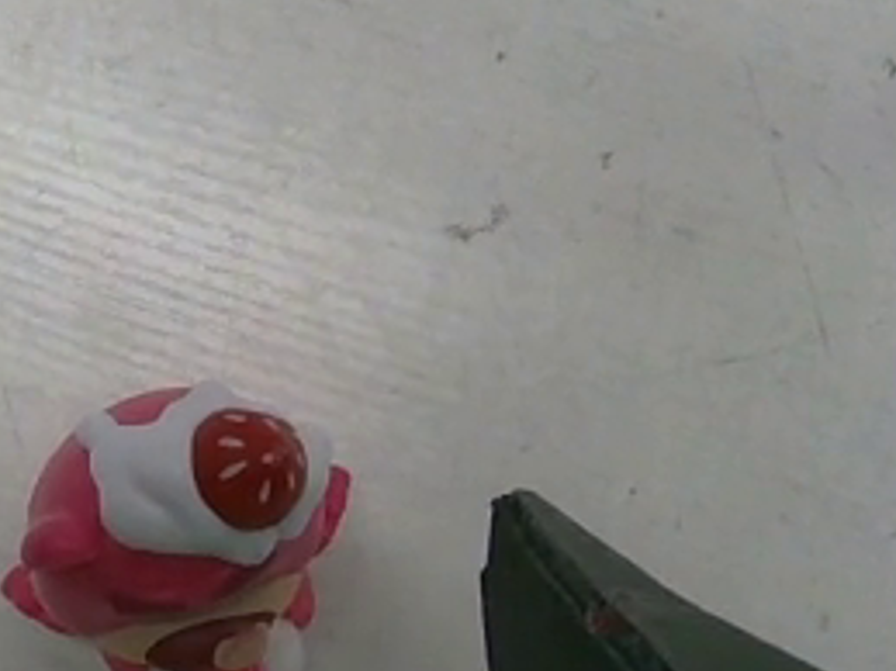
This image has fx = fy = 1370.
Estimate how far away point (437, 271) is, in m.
0.21
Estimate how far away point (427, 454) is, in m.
0.21
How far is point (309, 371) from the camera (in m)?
0.21
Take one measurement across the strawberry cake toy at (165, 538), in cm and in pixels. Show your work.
Actual span ≈ 3.6 cm
Opposite edges: (31, 495), (308, 584)
Span in the image = √((308 − 31)² + (584 − 495)²) = 291 px
